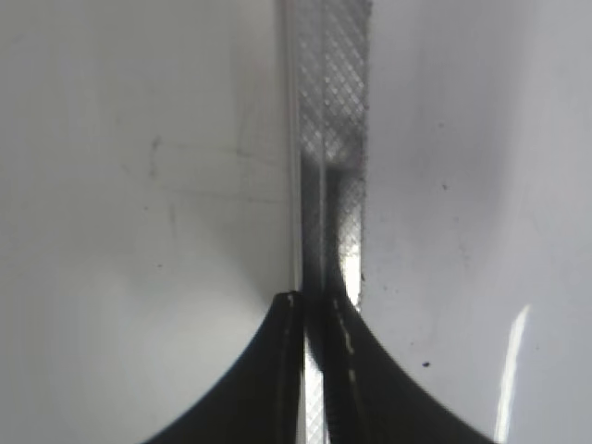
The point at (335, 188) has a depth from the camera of 0.116 m.
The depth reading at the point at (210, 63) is 0.107 m.
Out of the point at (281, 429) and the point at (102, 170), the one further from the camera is the point at (102, 170).
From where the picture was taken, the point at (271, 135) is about 0.114 m away.
